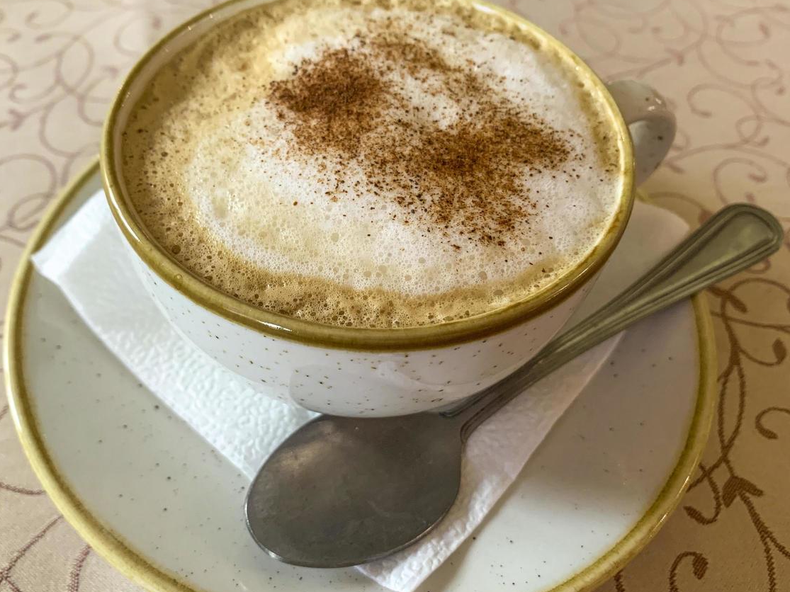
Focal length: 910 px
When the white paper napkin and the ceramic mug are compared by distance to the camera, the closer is the ceramic mug.
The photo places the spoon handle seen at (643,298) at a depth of 8.4 inches.
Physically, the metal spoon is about 5.1 inches in length.
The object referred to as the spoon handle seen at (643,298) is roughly 3.5 inches long.
